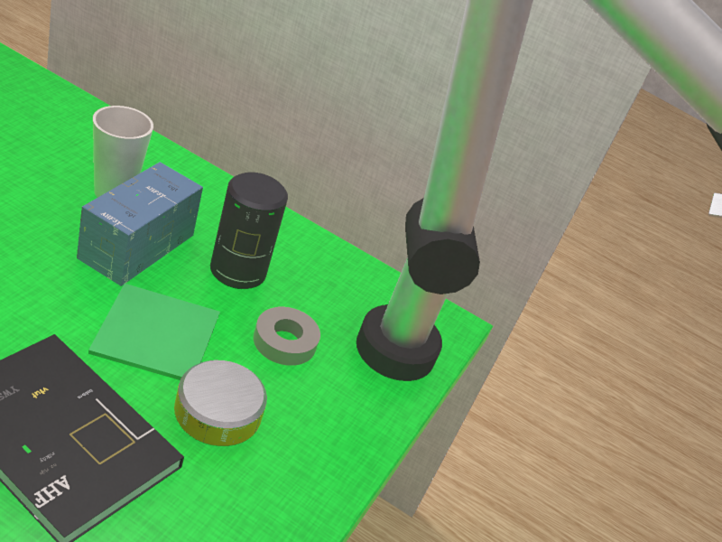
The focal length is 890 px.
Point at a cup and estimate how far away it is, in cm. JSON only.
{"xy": [116, 150], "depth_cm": 100.9}
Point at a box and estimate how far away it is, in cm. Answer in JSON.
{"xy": [138, 222], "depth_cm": 93.9}
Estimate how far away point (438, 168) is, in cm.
83.4
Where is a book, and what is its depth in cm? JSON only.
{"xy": [73, 442], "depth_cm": 78.0}
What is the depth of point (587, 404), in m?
1.997
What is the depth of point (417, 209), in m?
0.911
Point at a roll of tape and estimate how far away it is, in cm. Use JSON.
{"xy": [281, 345], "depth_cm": 93.8}
